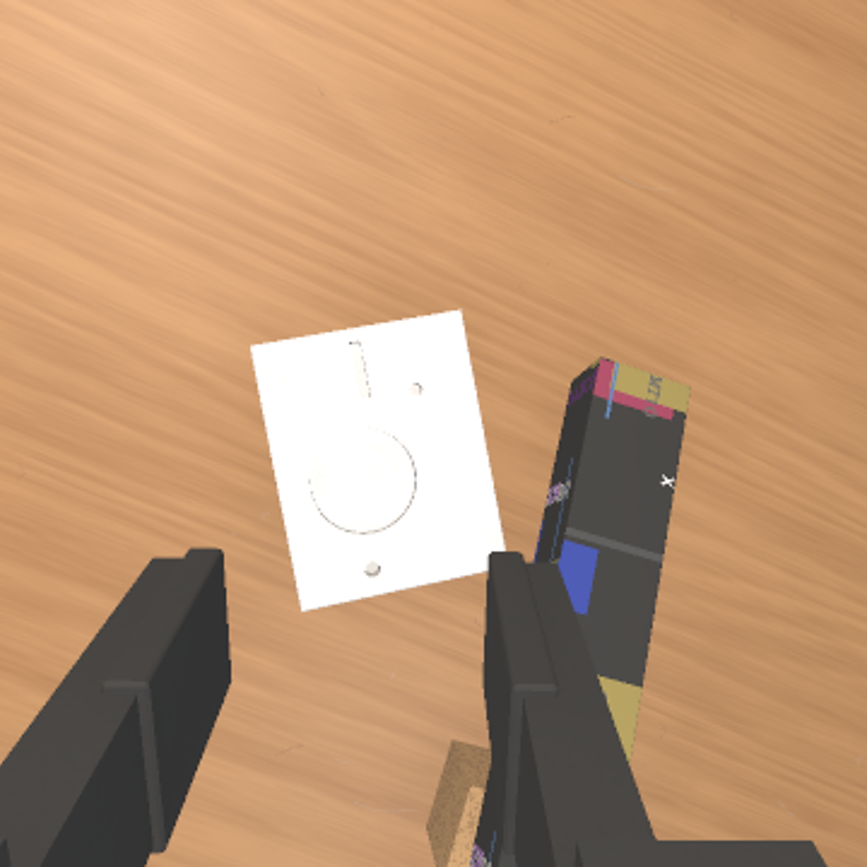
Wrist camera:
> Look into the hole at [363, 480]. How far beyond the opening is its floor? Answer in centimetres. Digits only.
0.8
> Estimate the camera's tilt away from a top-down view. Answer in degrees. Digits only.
8
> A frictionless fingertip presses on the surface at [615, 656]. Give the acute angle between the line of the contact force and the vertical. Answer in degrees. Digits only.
15
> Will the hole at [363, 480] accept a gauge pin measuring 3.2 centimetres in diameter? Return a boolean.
true
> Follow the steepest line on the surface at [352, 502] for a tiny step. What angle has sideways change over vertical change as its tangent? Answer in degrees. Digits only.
90
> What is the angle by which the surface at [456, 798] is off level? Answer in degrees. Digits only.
88
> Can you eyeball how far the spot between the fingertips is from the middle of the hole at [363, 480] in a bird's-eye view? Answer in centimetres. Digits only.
1.4
